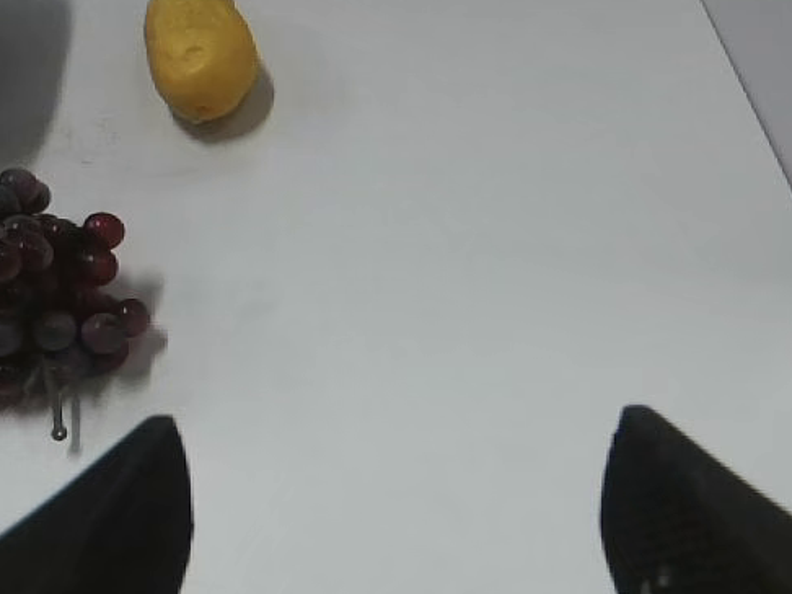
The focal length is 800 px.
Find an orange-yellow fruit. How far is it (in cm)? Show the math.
Pixel: (202, 44)
Endpoints: (148, 64), (247, 27)
Apparent size = sqrt((247 - 148)**2 + (64 - 27)**2) = 106 px
True size ~ 5.7 cm
Distance = focal length * true size / apparent size = 800 * 5.7 / 106 = 43.0 cm
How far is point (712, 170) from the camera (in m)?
0.464
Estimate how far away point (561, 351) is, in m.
0.388
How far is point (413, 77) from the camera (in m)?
0.504
